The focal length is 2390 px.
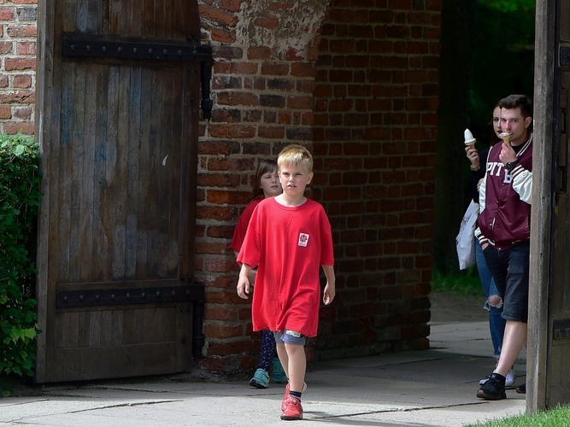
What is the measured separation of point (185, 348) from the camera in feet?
52.3

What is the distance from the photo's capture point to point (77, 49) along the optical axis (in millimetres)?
14619

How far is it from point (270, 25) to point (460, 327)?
9.52 meters

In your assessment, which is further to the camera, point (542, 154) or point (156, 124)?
point (156, 124)

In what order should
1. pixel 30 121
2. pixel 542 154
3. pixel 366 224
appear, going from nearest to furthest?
pixel 542 154, pixel 30 121, pixel 366 224

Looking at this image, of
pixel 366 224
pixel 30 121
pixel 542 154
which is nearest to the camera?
pixel 542 154

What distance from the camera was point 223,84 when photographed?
1578 centimetres

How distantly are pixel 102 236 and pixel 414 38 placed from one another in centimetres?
558

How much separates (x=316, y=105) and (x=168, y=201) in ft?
10.3

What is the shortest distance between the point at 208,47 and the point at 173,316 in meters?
1.79

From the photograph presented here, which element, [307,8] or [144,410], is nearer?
[144,410]

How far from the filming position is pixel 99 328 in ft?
49.7

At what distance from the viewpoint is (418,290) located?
66.6 ft

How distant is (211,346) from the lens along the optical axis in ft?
52.4

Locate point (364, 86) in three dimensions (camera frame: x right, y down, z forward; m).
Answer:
(0.64, -1.02, 19.27)

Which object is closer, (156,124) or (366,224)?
(156,124)

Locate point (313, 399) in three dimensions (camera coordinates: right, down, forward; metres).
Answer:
(0.17, 1.13, 14.54)

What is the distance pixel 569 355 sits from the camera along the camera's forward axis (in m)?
13.5

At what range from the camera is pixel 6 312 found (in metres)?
14.3

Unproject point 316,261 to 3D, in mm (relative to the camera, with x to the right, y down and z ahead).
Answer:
(174, 266, 13196)

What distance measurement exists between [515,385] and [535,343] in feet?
10.2

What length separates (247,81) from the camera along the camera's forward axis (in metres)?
16.0

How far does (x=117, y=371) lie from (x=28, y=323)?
1056 millimetres
